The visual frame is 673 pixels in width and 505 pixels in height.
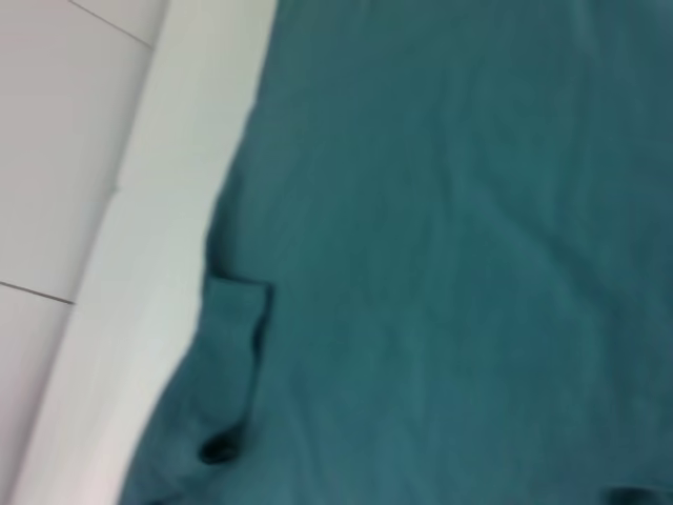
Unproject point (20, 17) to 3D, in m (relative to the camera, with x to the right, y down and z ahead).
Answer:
(-0.416, -0.306, 0.828)

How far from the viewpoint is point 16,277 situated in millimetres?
820

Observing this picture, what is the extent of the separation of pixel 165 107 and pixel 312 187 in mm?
399

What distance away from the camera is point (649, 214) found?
0.292 meters

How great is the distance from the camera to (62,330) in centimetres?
85.6

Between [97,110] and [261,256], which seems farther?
[97,110]

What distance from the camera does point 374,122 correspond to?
47.0 cm

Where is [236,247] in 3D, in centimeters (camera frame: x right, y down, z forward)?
(-9.4, -0.6, 55.6)

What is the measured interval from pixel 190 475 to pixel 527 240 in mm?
299

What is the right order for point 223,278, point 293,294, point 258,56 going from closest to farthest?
point 293,294, point 223,278, point 258,56

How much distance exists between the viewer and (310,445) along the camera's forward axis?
1.339ft

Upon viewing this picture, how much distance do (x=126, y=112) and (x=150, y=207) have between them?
235 millimetres

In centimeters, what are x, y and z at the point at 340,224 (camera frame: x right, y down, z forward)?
(-0.2, -2.2, 46.1)

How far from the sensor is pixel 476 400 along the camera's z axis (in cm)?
32.8

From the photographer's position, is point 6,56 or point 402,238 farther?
point 6,56

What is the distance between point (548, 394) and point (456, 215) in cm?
12.2

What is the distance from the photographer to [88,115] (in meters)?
0.880

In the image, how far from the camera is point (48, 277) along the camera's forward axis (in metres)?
0.844

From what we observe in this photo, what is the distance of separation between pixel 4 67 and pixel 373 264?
64.5cm

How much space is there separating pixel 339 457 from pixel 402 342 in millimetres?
80

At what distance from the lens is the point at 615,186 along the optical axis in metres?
0.309

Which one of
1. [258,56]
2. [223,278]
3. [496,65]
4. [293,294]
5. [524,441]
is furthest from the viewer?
[258,56]

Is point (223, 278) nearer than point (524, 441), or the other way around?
point (524, 441)
